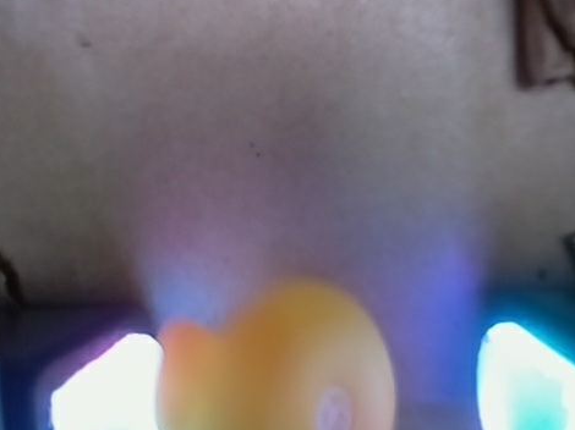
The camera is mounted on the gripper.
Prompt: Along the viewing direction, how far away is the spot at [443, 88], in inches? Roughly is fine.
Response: Around 2 in.

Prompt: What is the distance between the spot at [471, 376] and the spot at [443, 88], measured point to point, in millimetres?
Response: They're about 47 mm apart.

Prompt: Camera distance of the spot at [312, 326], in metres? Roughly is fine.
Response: Depth: 0.06 m.

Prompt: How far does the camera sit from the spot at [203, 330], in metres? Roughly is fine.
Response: Around 0.06 m.

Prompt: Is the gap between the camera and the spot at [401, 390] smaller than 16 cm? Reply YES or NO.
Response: YES

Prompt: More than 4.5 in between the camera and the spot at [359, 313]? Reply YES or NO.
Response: NO

